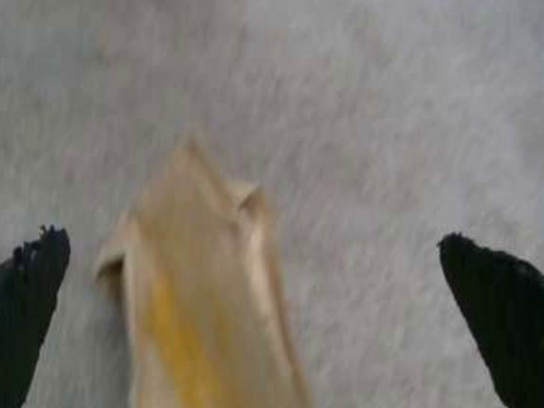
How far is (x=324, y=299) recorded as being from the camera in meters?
0.278

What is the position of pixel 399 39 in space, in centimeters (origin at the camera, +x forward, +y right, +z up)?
(47.6, 12.2, 12.0)

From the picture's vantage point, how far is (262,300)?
186mm

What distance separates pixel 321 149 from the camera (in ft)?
1.141

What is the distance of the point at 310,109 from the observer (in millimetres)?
365

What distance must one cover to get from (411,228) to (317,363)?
0.126 metres

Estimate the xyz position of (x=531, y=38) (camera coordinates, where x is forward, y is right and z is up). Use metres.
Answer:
(0.605, 0.310, 0.149)

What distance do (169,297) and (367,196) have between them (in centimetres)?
19.1

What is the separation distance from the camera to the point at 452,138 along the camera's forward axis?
1.389ft

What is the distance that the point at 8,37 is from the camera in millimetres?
285

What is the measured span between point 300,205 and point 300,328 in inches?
2.81

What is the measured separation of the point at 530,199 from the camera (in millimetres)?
423

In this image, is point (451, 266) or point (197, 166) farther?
point (197, 166)

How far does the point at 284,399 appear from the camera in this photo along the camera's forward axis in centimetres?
17.2

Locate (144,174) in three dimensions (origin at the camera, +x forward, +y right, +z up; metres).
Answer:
(0.272, -0.077, 0.013)

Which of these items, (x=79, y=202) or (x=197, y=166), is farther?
(x=79, y=202)

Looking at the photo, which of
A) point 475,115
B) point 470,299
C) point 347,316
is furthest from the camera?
point 475,115

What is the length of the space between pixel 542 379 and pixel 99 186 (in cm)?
22.4

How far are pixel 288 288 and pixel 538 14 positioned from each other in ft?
1.814

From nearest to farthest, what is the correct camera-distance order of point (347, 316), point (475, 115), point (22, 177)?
point (22, 177) → point (347, 316) → point (475, 115)

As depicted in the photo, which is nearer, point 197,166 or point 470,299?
point 470,299

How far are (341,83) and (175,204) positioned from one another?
0.236 metres

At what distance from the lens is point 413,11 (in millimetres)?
519
